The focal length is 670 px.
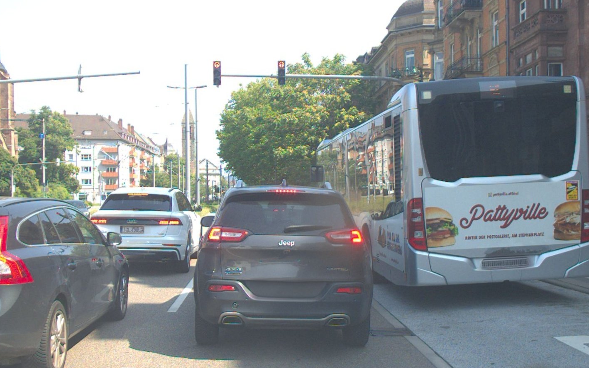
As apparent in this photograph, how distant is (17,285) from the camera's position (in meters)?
5.02

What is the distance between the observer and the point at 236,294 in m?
6.21

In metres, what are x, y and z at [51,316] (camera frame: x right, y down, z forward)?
(-1.86, 0.96, 5.03)

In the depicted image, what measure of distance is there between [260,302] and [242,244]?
55 centimetres

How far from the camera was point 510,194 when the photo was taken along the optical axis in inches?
352

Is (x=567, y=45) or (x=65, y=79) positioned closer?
(x=65, y=79)

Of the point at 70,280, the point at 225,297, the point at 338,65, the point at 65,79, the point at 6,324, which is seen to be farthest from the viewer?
the point at 338,65

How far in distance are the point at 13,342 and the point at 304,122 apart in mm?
59682

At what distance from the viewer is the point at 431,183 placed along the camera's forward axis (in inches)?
349

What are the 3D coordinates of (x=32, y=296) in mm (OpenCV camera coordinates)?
(-1962, 803, 4932)

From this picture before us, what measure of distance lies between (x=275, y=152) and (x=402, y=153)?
52.7 meters

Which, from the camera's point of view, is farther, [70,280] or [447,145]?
[447,145]

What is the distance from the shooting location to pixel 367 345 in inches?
267

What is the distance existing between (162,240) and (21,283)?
25.2ft

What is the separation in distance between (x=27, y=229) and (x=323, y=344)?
3.13m

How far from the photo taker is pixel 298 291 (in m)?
6.28

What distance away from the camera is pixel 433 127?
8.86 meters

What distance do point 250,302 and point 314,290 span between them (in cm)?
60

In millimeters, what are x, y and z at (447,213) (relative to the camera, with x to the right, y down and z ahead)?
(2009, 366, 8902)

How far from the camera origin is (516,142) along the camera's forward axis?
29.3 ft

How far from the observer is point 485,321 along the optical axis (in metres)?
8.26

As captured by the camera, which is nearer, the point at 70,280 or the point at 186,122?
the point at 70,280

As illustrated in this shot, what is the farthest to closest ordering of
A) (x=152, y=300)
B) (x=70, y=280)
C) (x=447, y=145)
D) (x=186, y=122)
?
(x=186, y=122)
(x=152, y=300)
(x=447, y=145)
(x=70, y=280)
